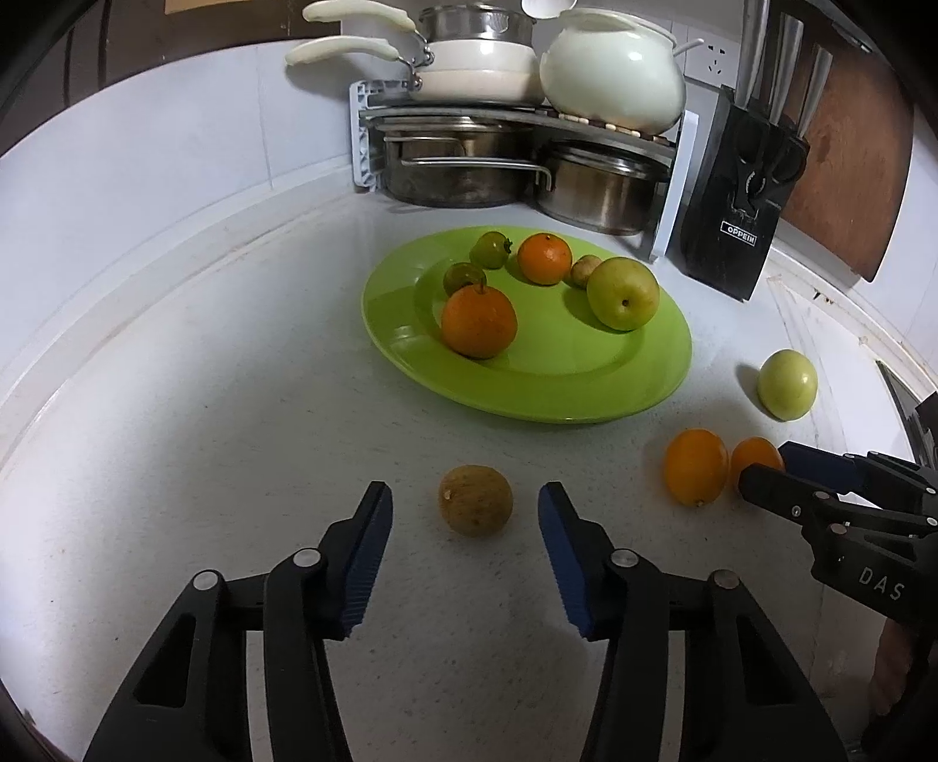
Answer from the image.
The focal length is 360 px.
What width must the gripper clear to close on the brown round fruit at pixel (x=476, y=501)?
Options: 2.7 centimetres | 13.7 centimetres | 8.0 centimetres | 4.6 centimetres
2.7 centimetres
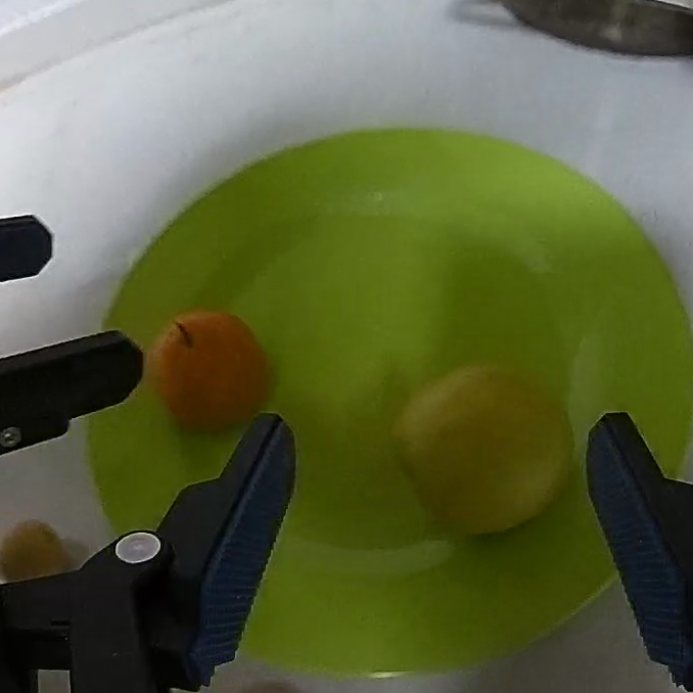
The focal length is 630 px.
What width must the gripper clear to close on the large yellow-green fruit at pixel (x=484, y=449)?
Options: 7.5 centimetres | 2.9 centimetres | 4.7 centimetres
4.7 centimetres
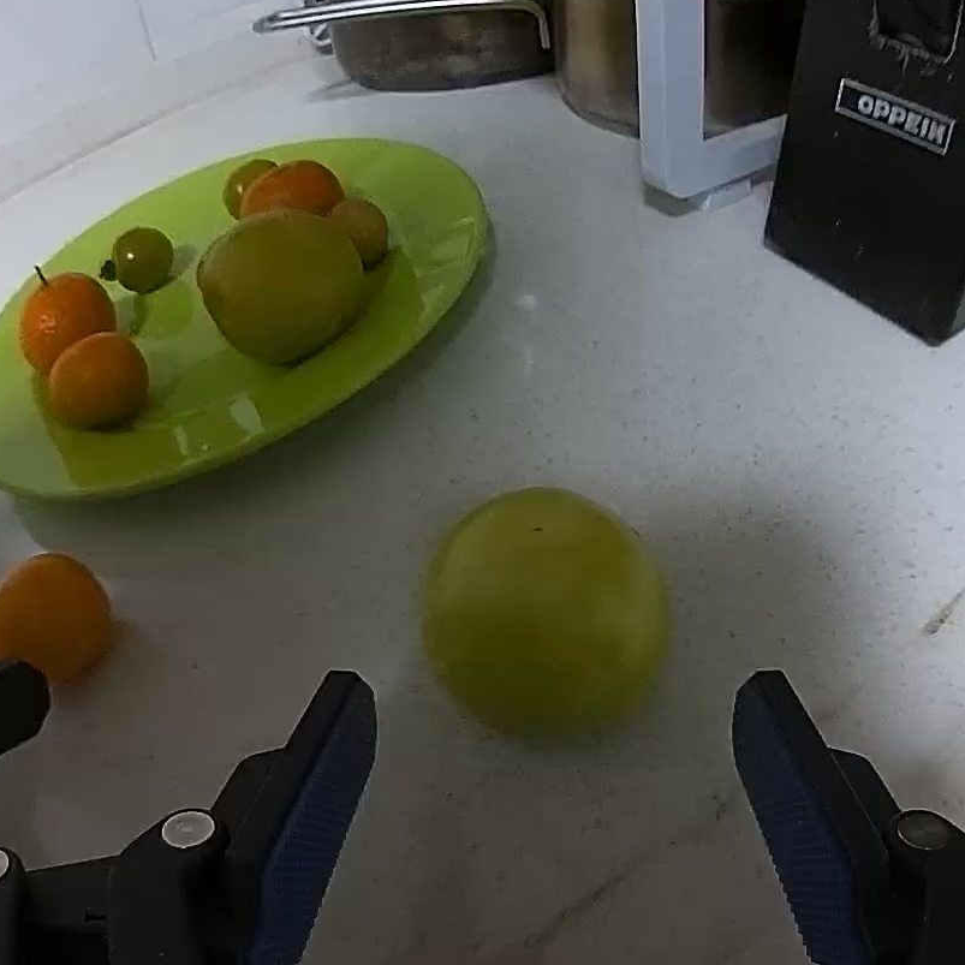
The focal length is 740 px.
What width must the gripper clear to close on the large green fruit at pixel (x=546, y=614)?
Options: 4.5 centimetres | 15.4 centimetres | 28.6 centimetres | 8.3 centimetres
4.5 centimetres
